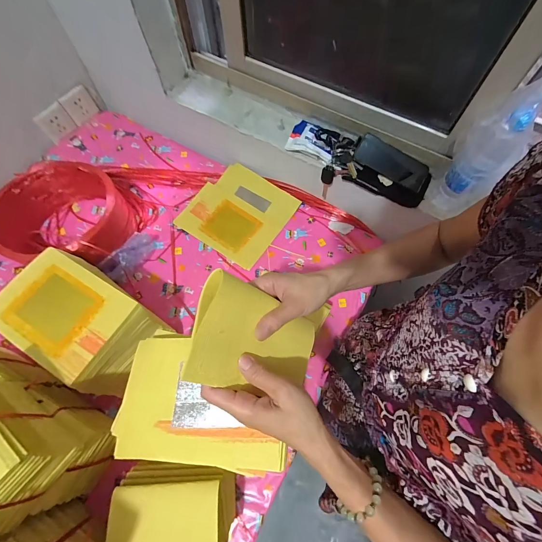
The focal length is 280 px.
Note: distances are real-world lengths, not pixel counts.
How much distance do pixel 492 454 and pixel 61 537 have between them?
1.962 feet

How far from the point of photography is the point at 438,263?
1.297ft

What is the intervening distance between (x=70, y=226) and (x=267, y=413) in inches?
30.81

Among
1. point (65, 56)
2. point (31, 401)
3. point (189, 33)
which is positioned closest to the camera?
point (31, 401)

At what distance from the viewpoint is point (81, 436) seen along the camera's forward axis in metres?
0.443

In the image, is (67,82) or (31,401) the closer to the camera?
(31,401)

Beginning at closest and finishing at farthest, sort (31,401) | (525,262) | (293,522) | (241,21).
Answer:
1. (525,262)
2. (31,401)
3. (241,21)
4. (293,522)

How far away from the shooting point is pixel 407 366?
0.934 feet

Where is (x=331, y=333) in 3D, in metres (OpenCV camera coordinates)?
(0.143, 0.145, 0.638)

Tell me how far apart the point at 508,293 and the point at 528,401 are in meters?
0.077

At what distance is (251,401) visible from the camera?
0.268 m

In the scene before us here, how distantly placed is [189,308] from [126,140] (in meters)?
0.595

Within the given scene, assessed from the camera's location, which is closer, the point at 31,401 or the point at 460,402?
the point at 460,402

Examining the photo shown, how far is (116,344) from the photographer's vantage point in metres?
0.508

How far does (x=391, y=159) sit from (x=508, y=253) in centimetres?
54.4

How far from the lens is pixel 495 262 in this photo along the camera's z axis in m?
0.209

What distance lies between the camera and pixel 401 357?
0.986ft

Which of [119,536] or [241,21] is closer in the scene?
[119,536]

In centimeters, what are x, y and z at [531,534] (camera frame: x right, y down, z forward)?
(15.0, 15.2, 14.8)

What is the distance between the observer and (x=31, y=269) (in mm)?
563

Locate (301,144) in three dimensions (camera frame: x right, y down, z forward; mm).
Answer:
(76, -295, 664)

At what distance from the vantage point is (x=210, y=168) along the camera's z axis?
866 mm

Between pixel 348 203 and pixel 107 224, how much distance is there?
587mm
